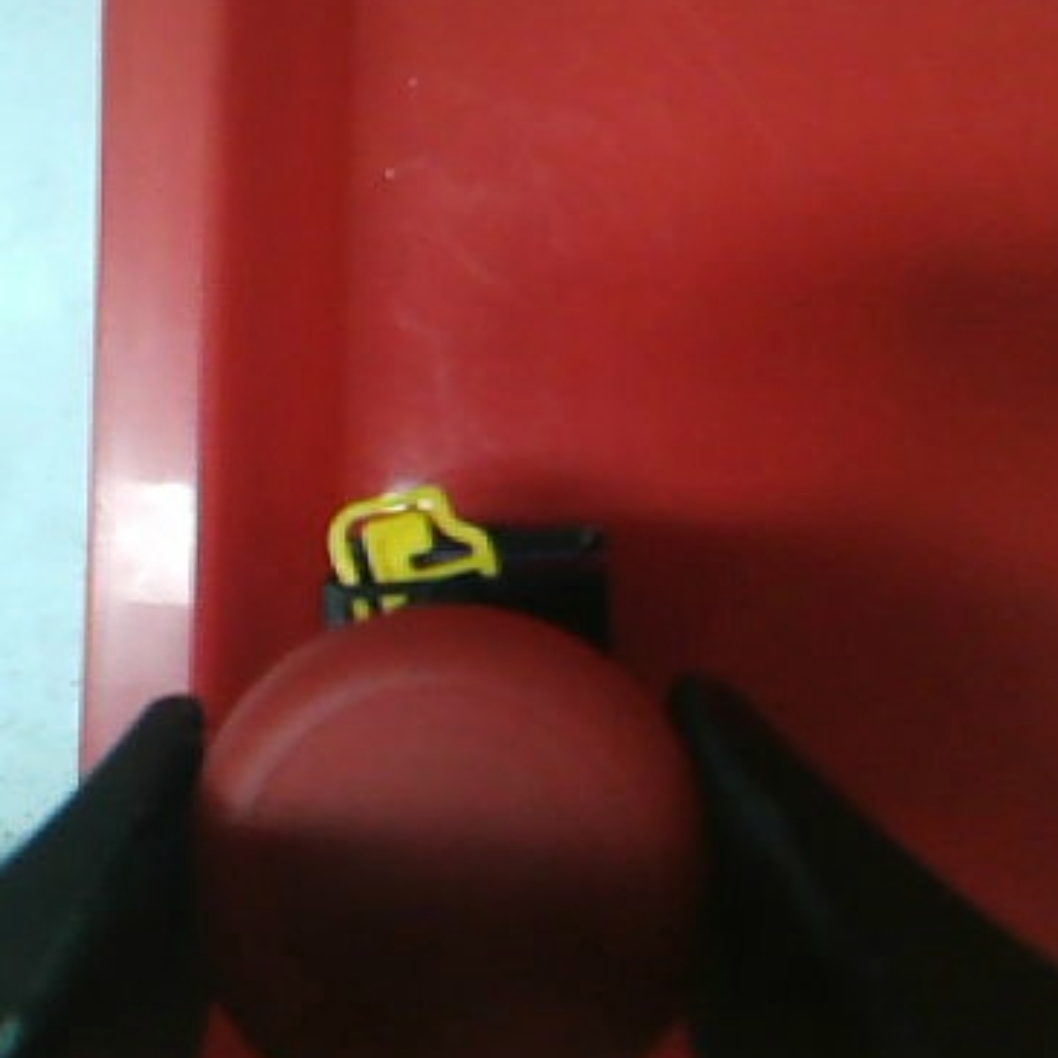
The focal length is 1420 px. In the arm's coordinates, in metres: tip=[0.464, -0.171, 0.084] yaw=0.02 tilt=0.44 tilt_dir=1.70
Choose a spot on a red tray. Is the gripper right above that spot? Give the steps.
Red tray: at (804, 169)
Going straight down, the gripper lands at: (468, 804)
Gap right in the picture ≈ 0.040 m
Gap up in the picture ≈ 0.066 m
Picture right, in the arm's axes = (cos(yaw), sin(yaw)) = (cos(0.02), sin(0.02)) = (1.000, 0.020)
Picture up, in the arm's axes = (-sin(yaw), cos(yaw)) = (-0.020, 1.000)
Move = gap right · picture right + gap up · picture up = 0.040 · (1.000, 0.020) + 0.066 · (-0.020, 1.000) = (0.039, 0.067) m
New position = tip + move = (0.464, -0.171) + (0.039, 0.067) = (0.503, -0.104) m
Distance to move = √(0.039² + 0.067²) = 0.078 m
Lined up (within 0.02 m)? 0.078 ≥ 0.02, so no
